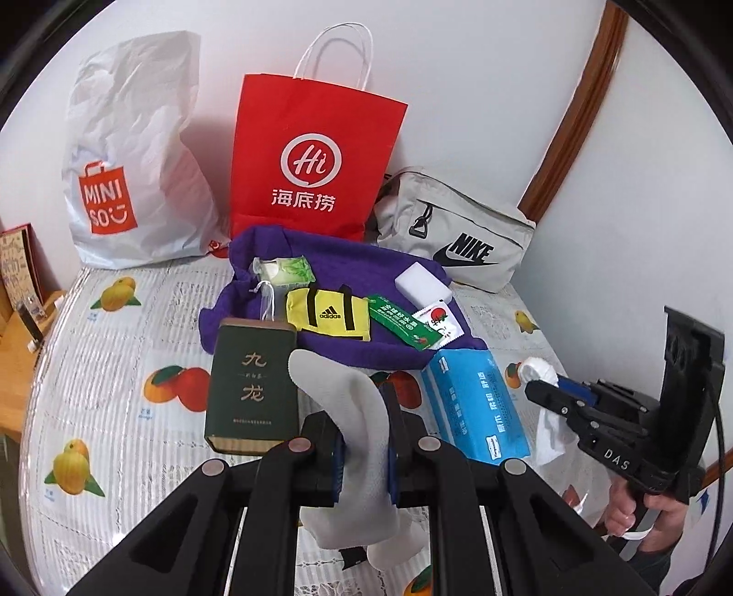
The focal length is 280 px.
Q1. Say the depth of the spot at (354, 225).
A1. 44.5 centimeters

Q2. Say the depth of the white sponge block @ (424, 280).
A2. 42.4 centimeters

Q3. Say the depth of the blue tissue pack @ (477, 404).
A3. 28.3 centimeters

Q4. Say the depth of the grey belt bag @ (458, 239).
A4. 47.6 centimeters

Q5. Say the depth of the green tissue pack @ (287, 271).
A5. 37.3 centimeters

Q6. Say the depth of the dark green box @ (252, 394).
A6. 21.4 centimeters

